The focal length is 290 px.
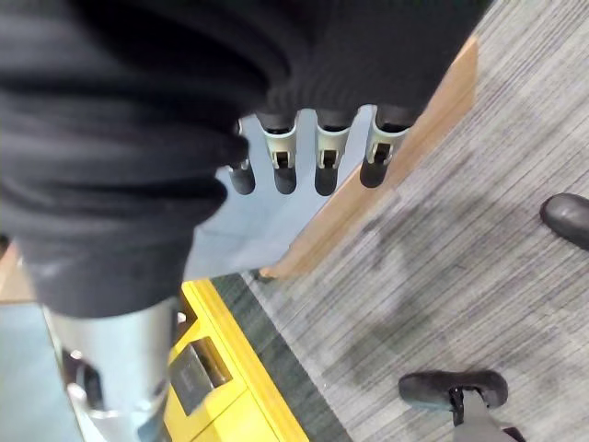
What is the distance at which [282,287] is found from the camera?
29.64 inches

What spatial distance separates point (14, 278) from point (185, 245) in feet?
0.857

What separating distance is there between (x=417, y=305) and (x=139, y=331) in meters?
0.628

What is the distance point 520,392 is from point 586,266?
0.247 m

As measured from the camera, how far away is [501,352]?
0.533 meters

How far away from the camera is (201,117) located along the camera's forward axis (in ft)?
0.204

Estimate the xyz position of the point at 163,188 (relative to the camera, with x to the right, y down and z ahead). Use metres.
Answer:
(-0.026, -0.011, 0.065)

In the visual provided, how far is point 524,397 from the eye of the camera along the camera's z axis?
0.509 m

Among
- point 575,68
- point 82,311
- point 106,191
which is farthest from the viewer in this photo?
point 575,68

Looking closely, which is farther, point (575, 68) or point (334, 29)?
point (575, 68)

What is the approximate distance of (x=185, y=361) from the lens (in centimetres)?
57.8

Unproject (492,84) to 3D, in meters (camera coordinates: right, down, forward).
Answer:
(0.426, -0.304, 0.581)

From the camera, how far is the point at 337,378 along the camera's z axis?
66.3 cm

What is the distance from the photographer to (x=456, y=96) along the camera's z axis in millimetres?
510

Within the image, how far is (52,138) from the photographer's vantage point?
5.1cm

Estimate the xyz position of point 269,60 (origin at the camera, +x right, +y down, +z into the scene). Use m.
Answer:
(-0.003, -0.040, 0.066)

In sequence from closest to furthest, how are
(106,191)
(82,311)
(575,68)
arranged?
(106,191)
(82,311)
(575,68)

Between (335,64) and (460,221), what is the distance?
0.624m

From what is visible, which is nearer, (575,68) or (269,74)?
(269,74)

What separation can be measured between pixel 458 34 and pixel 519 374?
657 mm

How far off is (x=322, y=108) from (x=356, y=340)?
64.8 centimetres

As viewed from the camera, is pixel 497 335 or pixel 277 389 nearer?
pixel 497 335

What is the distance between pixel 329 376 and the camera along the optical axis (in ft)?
2.205
